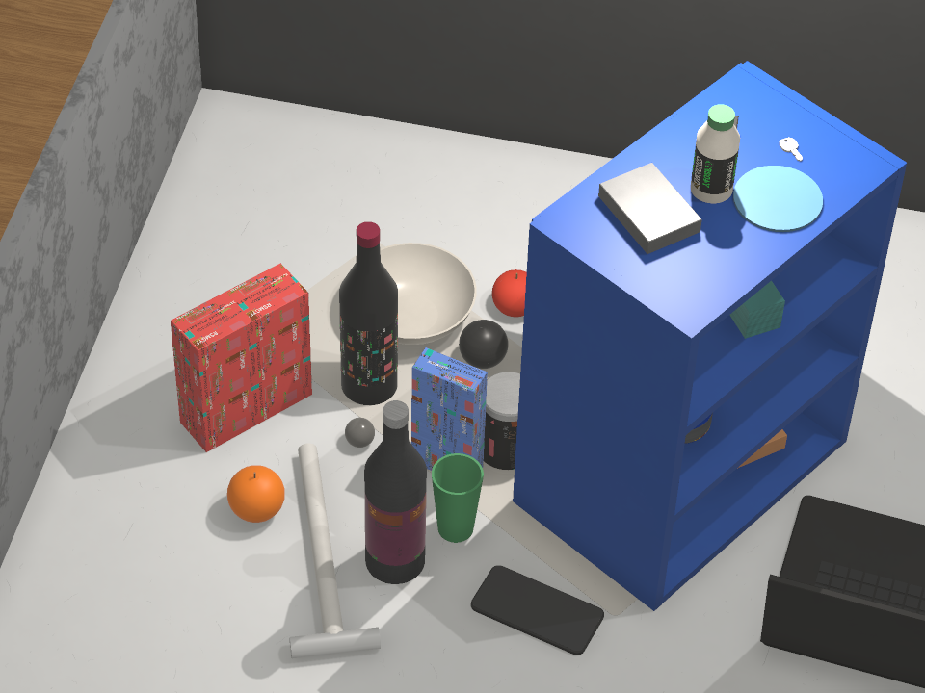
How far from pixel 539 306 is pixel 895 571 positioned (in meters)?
0.615

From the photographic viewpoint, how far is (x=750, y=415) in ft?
10.496

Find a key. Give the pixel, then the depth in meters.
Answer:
(790, 147), 3.023 meters

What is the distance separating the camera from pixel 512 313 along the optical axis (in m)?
3.515

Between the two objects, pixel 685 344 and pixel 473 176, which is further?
pixel 473 176

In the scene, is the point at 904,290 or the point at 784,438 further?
the point at 904,290

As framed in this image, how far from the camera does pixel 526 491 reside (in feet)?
10.802

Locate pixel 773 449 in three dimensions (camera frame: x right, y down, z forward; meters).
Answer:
(0.407, 0.136, 3.371)

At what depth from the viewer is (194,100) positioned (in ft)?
12.446

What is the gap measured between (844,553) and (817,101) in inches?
26.62

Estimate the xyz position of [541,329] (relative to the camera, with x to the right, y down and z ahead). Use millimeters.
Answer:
(93, -20, 3048)

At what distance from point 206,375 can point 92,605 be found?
0.322 metres

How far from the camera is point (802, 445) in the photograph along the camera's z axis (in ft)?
11.114

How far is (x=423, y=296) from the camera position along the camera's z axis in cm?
355.8

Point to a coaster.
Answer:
(778, 198)

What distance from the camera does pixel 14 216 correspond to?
310.1 cm

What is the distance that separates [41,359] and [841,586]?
3.449 ft

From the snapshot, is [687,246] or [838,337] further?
[838,337]

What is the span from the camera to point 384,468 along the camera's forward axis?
3092mm
